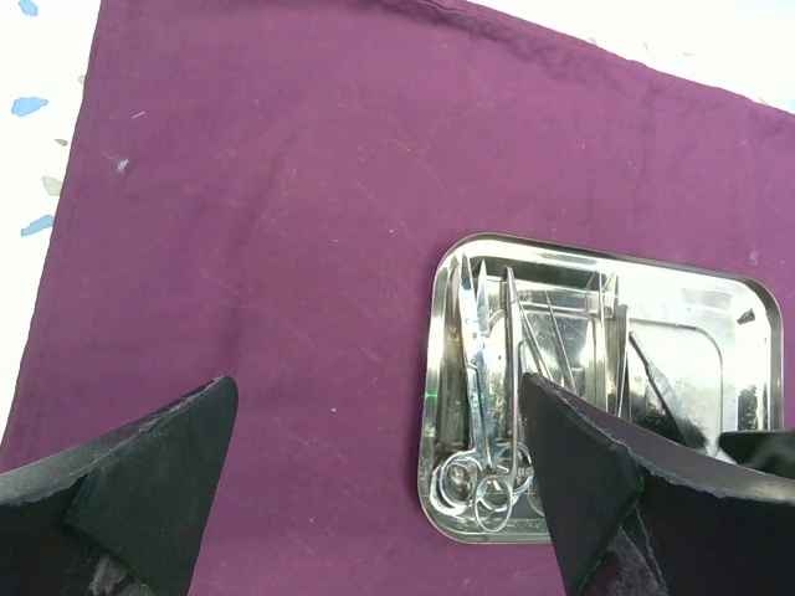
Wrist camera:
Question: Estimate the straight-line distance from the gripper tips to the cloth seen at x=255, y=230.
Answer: 13.3 cm

